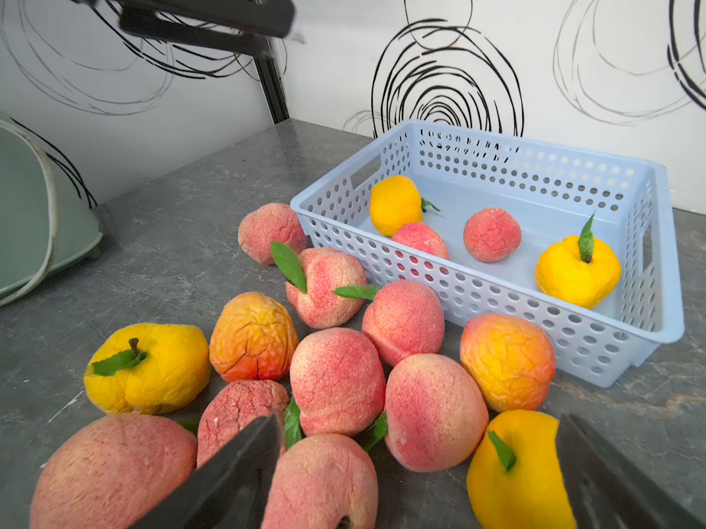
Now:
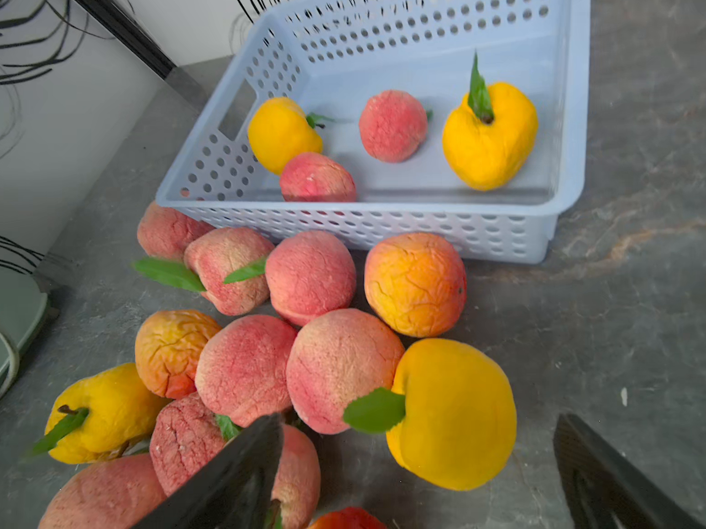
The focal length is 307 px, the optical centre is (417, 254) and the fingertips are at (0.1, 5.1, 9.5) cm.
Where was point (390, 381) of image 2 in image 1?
[481, 437]
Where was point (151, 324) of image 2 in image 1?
[249, 300]
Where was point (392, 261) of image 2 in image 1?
[507, 331]
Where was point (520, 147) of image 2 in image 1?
[606, 290]
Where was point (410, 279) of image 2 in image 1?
[523, 351]
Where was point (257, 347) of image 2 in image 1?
[362, 357]
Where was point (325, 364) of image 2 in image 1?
[440, 393]
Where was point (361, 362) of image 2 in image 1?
[467, 406]
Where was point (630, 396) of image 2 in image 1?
out of view
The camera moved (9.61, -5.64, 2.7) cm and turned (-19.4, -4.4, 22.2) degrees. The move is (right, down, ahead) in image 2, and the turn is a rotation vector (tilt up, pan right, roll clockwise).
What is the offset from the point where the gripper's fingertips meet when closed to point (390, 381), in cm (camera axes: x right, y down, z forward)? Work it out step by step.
Same point in image 1: (481, 437)
Lens distortion: small
With the camera's turn undone = (481, 437) rotated by (19.4, 4.4, -22.2) degrees = (537, 284)
Parallax in x = 537 - 390 = 147 px
Pixels from centre = 537 - 417 = 120 px
Depth = (focal length * move right - pixels from centre * move ahead) / parallax = (307 * 9.61 - 120 * 2.7) / 147 = (2950.27 - 324) / 147 = 2626.27 / 147 = 17.9 cm
Right of the camera ≈ -1.6 cm
Down from the camera ≈ 6.9 cm
Offset = (right, down, depth) - fingertips = (-1.6, 6.9, 17.9) - (0.1, 5.1, 9.5) = (-1.7, 1.8, 8.4) cm
Between the fingers? no
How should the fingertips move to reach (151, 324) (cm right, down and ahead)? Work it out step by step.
Same point in image 1: (249, 300)
Lens distortion: small
With the camera's turn undone = (249, 300) rotated by (19.4, 4.4, -22.2) degrees = (290, 251)
Parallax in x = 290 - 151 = 139 px
Pixels from centre = 290 - 417 = -127 px
Depth = (focal length * move right - pixels from centre * move ahead) / parallax = (307 * 9.61 - (-127) * 2.7) / 139 = (2950.27 - (-342.9)) / 139 = 3293.17 / 139 = 23.7 cm
Right of the camera ≈ -20.6 cm
Down from the camera ≈ 5.1 cm
Offset = (right, down, depth) - fingertips = (-20.6, 5.1, 23.7) - (0.1, 5.1, 9.5) = (-20.7, 0.0, 14.2) cm
Between the fingers? no
